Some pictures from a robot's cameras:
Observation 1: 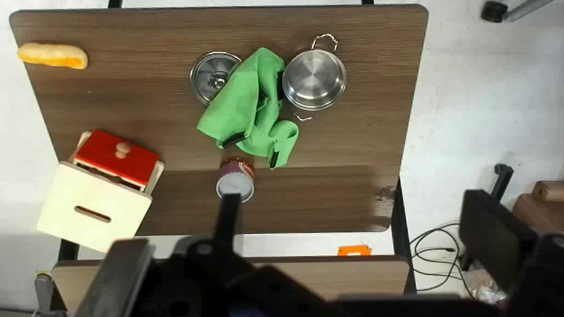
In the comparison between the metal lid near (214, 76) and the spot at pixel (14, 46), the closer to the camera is the metal lid near (214, 76).
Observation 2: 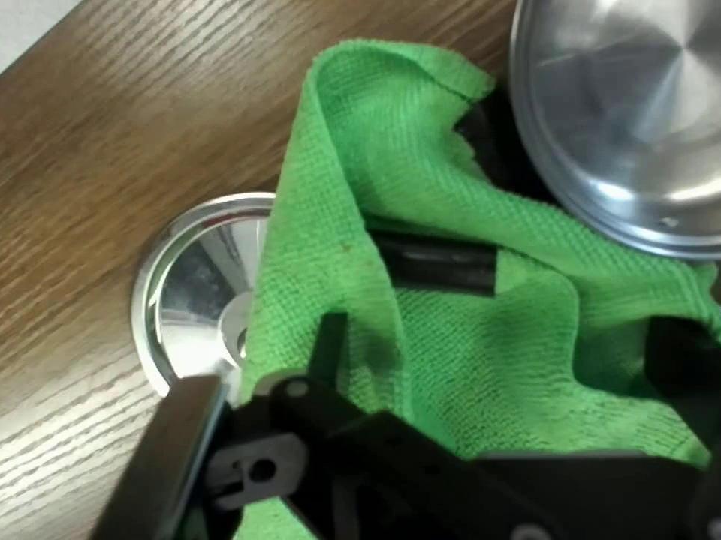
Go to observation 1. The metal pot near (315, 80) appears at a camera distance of 64.5 centimeters.
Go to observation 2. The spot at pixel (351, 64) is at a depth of 14.1 centimeters.
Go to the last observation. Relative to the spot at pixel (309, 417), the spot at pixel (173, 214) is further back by 7.7 centimeters.
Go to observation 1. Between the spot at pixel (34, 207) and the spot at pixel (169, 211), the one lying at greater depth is the spot at pixel (34, 207).
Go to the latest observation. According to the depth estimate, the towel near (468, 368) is 15.9 centimeters from the camera.
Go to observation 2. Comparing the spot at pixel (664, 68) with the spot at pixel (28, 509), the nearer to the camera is the spot at pixel (664, 68).
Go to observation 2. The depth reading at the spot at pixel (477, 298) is 15.7 centimeters.
